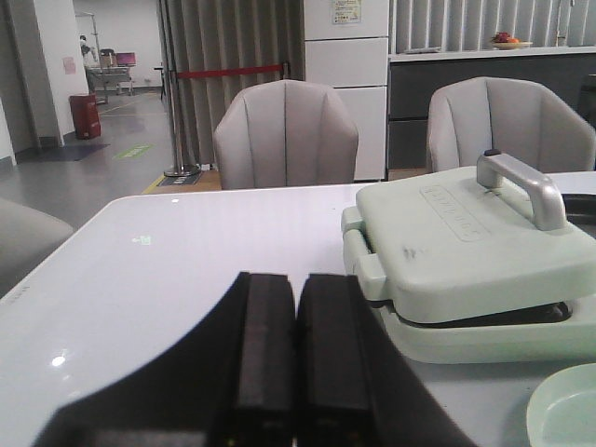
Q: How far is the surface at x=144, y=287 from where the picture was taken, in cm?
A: It's roughly 56.9 centimetres from the lens.
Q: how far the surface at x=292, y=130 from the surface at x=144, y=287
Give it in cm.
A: Close to 114.1 centimetres.
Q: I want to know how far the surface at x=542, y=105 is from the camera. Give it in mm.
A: 1361 millimetres or so.
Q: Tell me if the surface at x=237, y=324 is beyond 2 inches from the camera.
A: yes
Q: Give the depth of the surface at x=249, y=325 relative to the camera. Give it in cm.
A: Maybe 9.3 centimetres.
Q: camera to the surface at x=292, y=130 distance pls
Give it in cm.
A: It's 163.7 centimetres away.
